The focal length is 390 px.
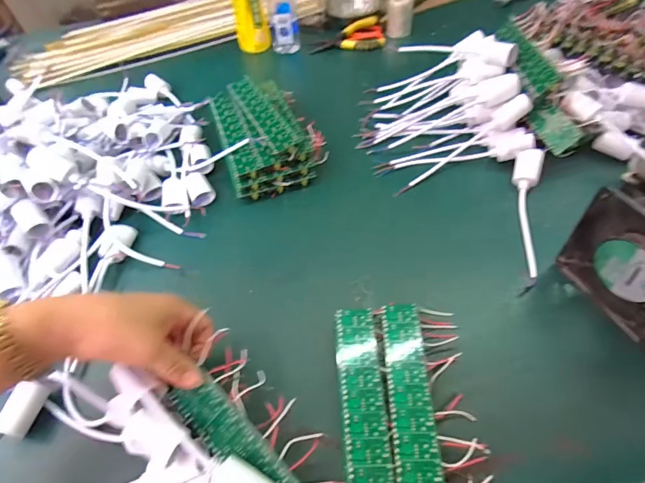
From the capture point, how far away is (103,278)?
1.507 feet

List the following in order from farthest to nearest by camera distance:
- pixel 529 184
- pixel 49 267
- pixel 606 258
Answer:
pixel 529 184, pixel 49 267, pixel 606 258

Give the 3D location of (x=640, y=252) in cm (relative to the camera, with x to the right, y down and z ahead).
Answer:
(27.6, 0.9, 33.6)

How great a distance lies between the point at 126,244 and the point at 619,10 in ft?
2.343

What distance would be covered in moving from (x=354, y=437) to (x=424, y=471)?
0.196 ft

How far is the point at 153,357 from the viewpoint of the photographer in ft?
0.996

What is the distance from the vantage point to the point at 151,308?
0.312 metres

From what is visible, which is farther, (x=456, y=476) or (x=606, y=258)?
(x=606, y=258)

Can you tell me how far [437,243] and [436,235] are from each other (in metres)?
0.010

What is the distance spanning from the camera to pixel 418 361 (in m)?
0.362

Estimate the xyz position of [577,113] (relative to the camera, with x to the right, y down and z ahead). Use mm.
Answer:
(336, -169, 510)

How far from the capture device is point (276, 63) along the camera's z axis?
861mm

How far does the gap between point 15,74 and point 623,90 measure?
1132mm

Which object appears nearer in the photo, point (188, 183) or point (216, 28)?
point (188, 183)

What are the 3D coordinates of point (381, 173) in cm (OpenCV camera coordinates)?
(8.4, -9.6, 54.8)

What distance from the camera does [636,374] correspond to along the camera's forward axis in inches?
14.04

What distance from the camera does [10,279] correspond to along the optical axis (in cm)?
44.7

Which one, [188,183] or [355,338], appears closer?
[355,338]

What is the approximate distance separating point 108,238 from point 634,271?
56.0 cm

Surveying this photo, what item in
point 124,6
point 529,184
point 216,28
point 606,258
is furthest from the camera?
point 124,6

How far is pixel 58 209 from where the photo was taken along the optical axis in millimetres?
490

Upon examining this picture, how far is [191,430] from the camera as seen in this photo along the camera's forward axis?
0.321m

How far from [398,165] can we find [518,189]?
160 millimetres
